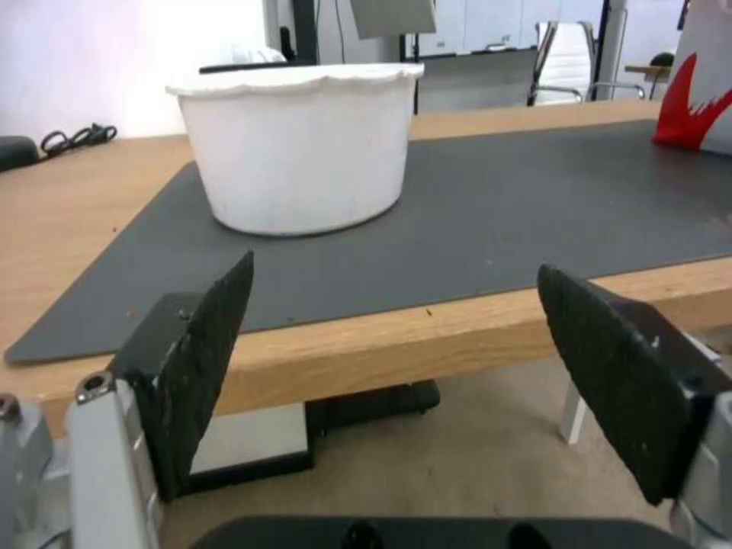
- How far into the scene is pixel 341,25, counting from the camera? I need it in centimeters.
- 265.4 cm
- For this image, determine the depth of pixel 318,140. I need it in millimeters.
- 279 mm
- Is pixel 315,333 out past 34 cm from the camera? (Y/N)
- N
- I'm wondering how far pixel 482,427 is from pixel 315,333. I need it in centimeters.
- 113.8 cm
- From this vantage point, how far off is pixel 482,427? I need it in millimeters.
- 1215 mm
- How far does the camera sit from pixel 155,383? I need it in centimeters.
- 7.7 cm
